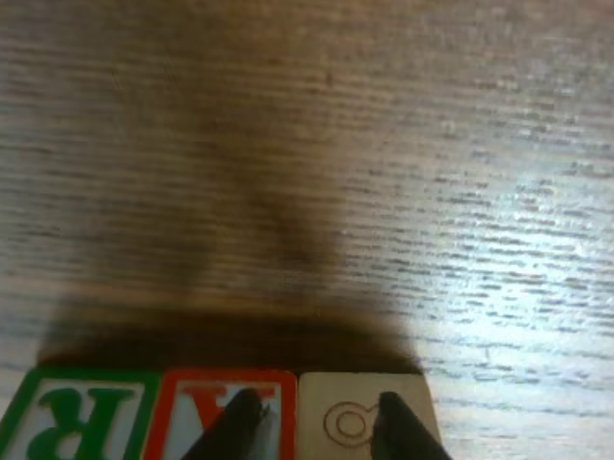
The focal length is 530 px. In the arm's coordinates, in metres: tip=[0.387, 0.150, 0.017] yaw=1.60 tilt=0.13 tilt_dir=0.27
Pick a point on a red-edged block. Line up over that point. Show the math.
Red-edged block: at (198, 389)
Spot straight below the gripper: (311, 320)
Gap right in the picture ≈ -0.024 m
Gap up in the picture ≈ -0.010 m
Picture right, in the arm's axes = (cos(yaw), sin(yaw)) = (cos(1.60), sin(1.60)) = (-0.029, 1.000)
Picture up, in the arm's axes = (-sin(yaw), cos(yaw)) = (-1.000, -0.029)
Move = gap right × picture right + gap up × picture up = -0.024 × (-0.029, 1.000) + (-0.010) × (-1.000, -0.029) = (0.011, -0.024) m
Target = tip + move = (0.387, 0.150) + (0.011, -0.024) = (0.398, 0.126) m
Length of the move = √(0.011² + (-0.024)²) = 0.026 m
Lined up to begin with (within 0.02 m)? 0.026 ≥ 0.02, so no
